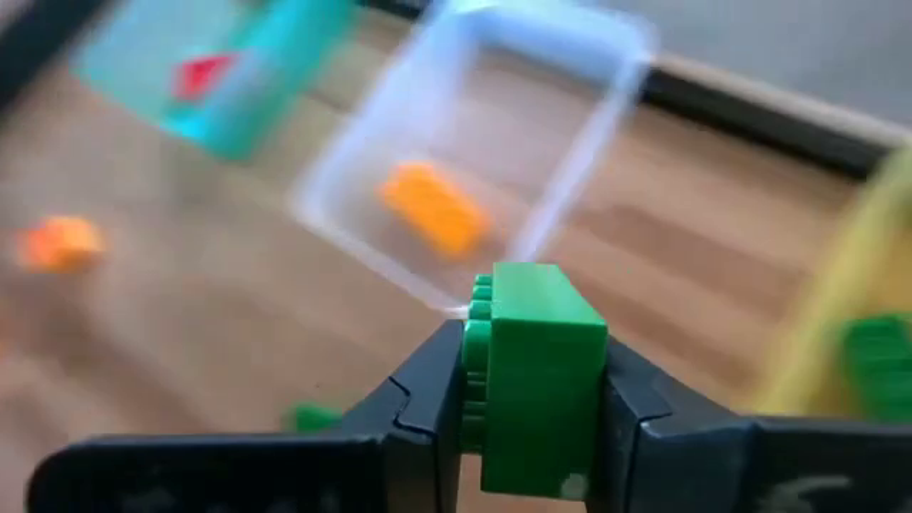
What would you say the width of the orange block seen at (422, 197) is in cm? 3.5 cm
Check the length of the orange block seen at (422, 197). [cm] 6.9 cm
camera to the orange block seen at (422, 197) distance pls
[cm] 28.9 cm
